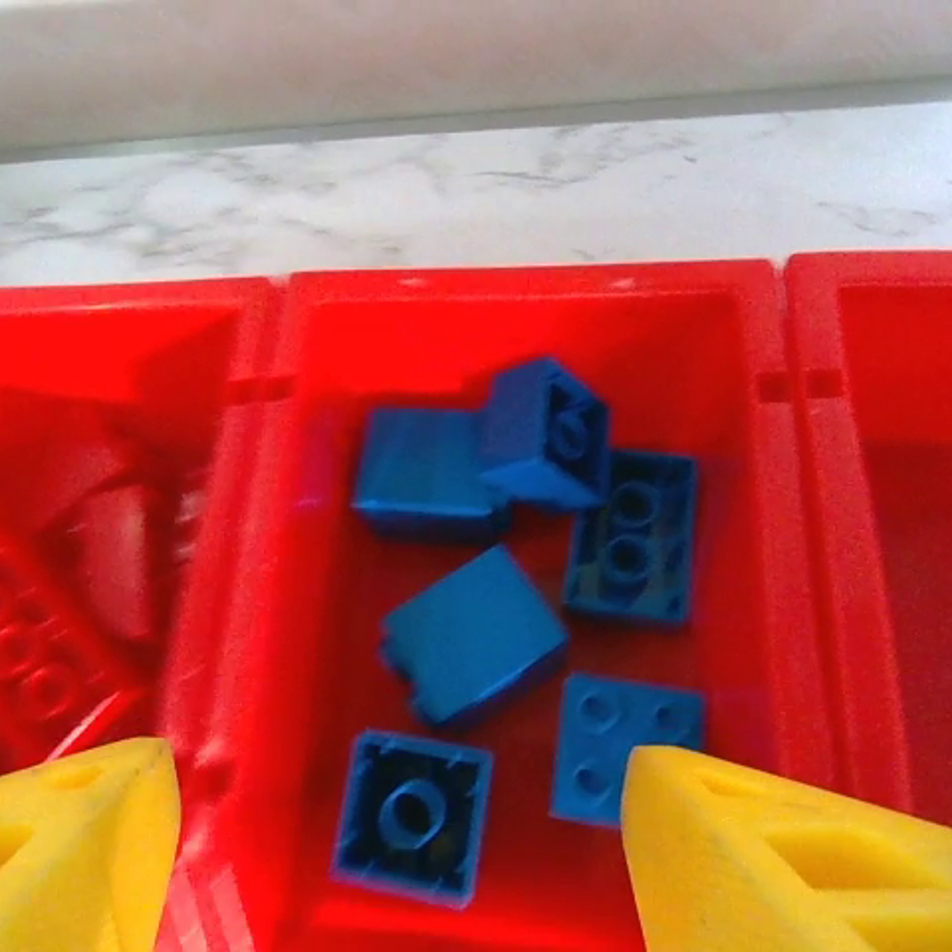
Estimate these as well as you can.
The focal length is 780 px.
If the blue lego at (411, 824) were in the middle of the frame, which direction, right or left, would the camera turn to put the blue brick at (609, 714) there instead?
=> right
To line the blue brick at (609, 714) up horizontally with the blue lego at (411, 824) in the image, which way should it not slide, right or left?
=> right
